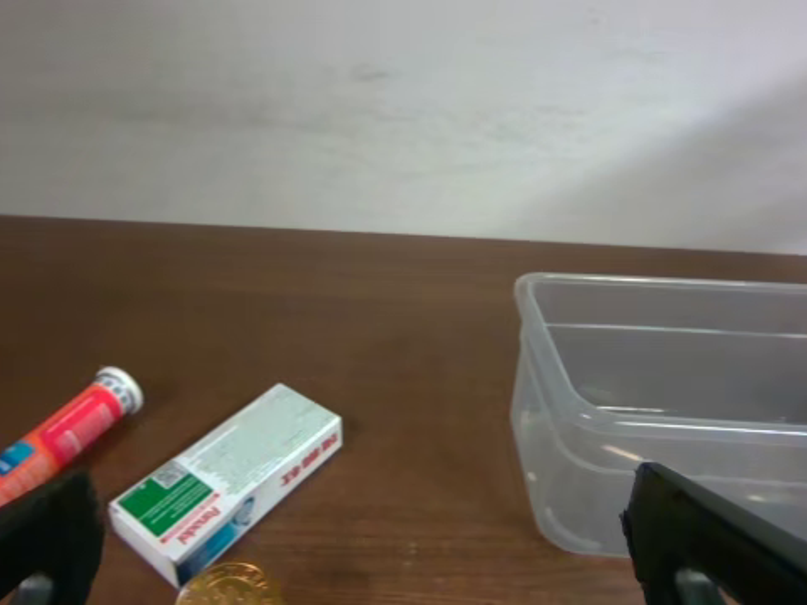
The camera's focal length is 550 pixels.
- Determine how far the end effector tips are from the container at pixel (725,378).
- Approximately 34.7 centimetres.
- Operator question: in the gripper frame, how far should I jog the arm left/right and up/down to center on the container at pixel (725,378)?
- Right 23.2 centimetres, down 12.7 centimetres.
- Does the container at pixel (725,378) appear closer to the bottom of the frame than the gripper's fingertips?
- No.
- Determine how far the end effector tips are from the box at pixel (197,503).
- Approximately 20.3 centimetres.
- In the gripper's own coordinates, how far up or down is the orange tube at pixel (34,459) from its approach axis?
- Down 13.1 centimetres.
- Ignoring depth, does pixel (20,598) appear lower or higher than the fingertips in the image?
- Lower.
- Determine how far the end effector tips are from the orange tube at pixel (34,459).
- Approximately 27.0 centimetres.
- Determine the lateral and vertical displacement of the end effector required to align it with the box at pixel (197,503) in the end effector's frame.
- Left 8.5 centimetres, down 13.4 centimetres.
